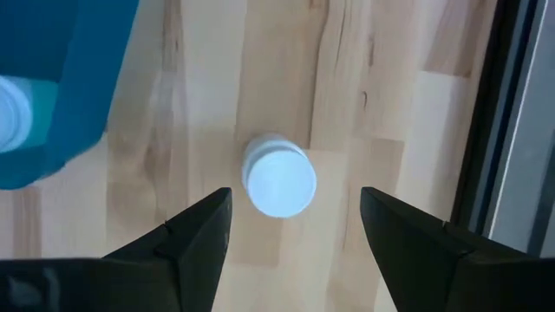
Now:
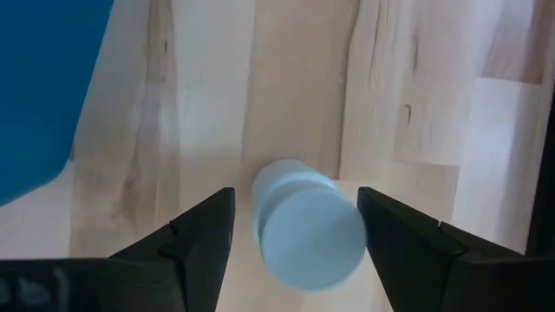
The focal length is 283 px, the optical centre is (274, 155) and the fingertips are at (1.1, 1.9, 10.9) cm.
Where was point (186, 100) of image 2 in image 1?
[192, 86]
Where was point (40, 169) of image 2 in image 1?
[81, 141]
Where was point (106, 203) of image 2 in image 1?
[133, 164]
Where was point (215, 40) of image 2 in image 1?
[215, 39]
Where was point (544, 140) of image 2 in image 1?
[470, 121]
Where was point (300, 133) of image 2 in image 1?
[280, 112]
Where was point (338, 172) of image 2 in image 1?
[309, 144]
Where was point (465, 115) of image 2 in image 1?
[409, 101]
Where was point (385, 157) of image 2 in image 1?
[346, 133]
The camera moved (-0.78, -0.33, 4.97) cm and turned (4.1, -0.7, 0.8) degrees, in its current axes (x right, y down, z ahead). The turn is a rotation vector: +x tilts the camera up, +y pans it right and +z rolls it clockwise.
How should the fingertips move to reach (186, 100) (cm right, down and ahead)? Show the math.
Match in image 1: (192, 86)
Lens distortion: small, but there's too little parallax to triangulate reliably
Estimated depth ≈ 15.2 cm
Right of the camera = (x − centre x) × depth / focal length = (186 − 274) × 15.2 / 283 = -4.7 cm
Down from the camera = (y − centre y) × depth / focal length = (100 − 155) × 15.2 / 283 = -3.0 cm
Offset = (right, down, depth) − fingertips = (-4.7, -3.0, 15.2) − (1.1, 1.9, 10.9) = (-5.8, -4.9, 4.3) cm
Between the fingers? no
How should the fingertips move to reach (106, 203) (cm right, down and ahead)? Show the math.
Match in image 1: (133, 164)
Lens distortion: small
Corrected for the turn = (133, 164) rotated by (-4.1, 0.7, -0.8) degrees = (137, 186)
Parallax in x = 137 − 106 = 31 px
Pixels from centre = 137 − 274 = -137 px
Depth = (focal length × move right − pixels from centre × move ahead) / parallax = (283 × (-0.78) − (-137) × 4.97) / 31 = (-220.74 − (-680.89)) / 31 = 460.15 / 31 = 14.8 cm
Right of the camera = (x − centre x) × depth / focal length = (106 − 274) × 14.8 / 283 = -8.8 cm
Down from the camera = (y − centre y) × depth / focal length = (203 − 155) × 14.8 / 283 = 2.5 cm
Offset = (right, down, depth) − fingertips = (-8.8, 2.5, 14.8) − (1.1, 1.9, 10.9) = (-9.9, 0.6, 3.9) cm
Between the fingers? no
